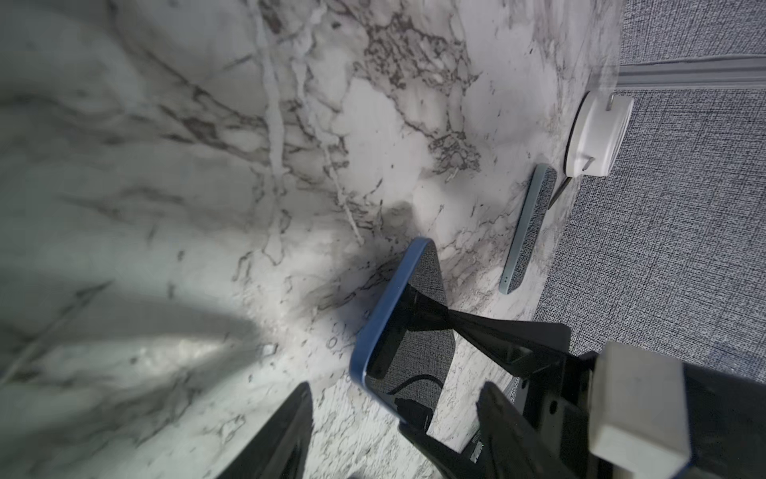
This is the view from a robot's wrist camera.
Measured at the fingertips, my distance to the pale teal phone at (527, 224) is 27.0 centimetres.
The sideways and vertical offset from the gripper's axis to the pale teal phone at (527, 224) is 15.5 centimetres to the right and 2.8 centimetres down.
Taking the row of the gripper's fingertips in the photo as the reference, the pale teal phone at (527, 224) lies above it.
